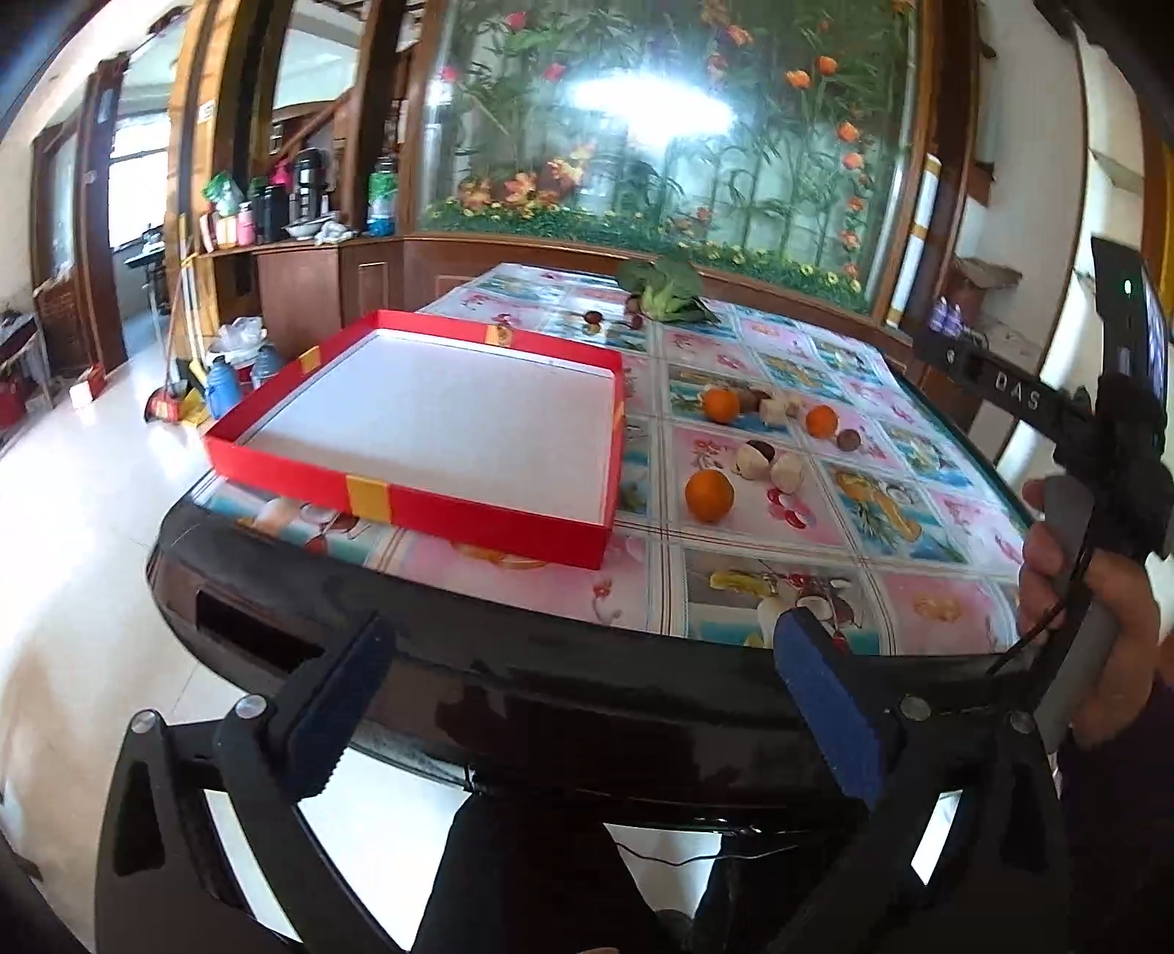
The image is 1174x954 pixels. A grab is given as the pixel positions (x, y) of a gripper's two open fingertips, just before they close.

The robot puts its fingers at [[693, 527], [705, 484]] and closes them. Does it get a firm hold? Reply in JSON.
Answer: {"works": true}

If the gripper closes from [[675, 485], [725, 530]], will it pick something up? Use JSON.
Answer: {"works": true}

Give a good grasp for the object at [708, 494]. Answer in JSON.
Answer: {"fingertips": [[682, 476], [737, 535]]}

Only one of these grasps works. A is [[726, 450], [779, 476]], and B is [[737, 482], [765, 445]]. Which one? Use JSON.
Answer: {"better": "B", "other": "blocked"}

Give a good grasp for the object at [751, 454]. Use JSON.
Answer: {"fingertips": [[712, 463], [794, 465]]}

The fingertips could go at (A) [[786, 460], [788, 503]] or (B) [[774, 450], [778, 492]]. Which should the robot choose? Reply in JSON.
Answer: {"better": "A", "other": "blocked"}

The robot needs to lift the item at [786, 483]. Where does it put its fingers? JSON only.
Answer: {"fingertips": [[764, 460], [814, 495]]}

